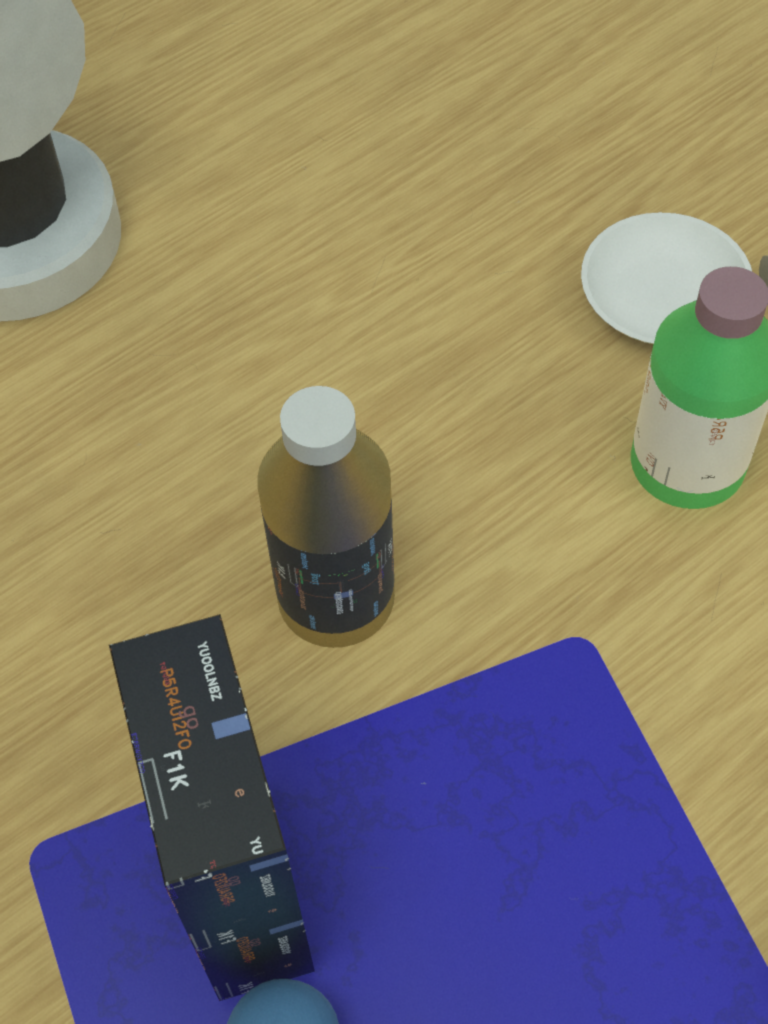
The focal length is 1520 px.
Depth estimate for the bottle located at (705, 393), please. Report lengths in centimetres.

67.8 cm.

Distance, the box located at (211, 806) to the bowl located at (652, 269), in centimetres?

44.5 cm.

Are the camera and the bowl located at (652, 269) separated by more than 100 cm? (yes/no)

No.

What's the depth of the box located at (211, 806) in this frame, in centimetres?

51.4 cm.

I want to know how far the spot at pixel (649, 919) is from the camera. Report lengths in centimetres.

65.0 cm.

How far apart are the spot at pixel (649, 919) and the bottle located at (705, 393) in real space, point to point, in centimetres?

23.1 cm.

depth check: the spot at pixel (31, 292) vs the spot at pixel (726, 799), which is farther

The spot at pixel (31, 292).

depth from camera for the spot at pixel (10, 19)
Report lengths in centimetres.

68.9 cm.

